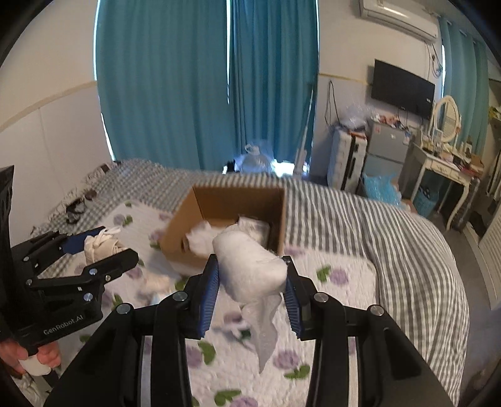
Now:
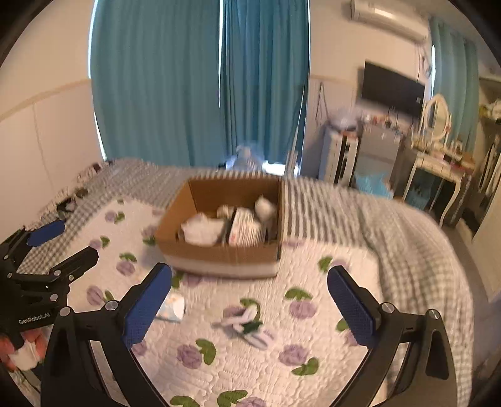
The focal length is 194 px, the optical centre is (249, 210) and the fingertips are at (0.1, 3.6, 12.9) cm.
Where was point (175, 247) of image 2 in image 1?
[181, 254]
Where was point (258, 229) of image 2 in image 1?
[259, 239]
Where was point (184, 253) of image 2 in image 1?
[189, 261]
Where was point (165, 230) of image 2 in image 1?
[171, 236]
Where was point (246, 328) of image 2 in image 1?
[244, 333]
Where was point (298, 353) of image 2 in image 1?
[292, 359]
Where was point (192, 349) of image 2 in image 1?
[193, 350]
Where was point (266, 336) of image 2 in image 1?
[262, 342]
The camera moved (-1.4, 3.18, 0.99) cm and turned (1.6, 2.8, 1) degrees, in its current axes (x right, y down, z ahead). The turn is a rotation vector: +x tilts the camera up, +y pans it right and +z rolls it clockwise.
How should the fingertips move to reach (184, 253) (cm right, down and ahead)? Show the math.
Match in image 1: (189, 261)
Lens distortion: too large to triangulate
Depth ≈ 30.1 cm
Right of the camera ≈ -10.7 cm
Down from the camera ≈ 7.2 cm
Offset = (right, down, depth) − fingertips = (-10.7, 7.2, 30.1) − (0.1, 3.6, 12.9) = (-10.8, 3.6, 17.2) cm
Between the fingers? no
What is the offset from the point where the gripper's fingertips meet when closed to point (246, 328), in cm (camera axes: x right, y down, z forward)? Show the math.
Match in image 1: (244, 333)
Lens distortion: too large to triangulate
Depth ≈ 27.2 cm
Right of the camera ≈ -0.5 cm
Down from the camera ≈ 19.2 cm
Offset = (right, down, depth) − fingertips = (-0.5, 19.2, 27.2) − (0.1, 3.6, 12.9) = (-0.6, 15.6, 14.3) cm
Between the fingers? no
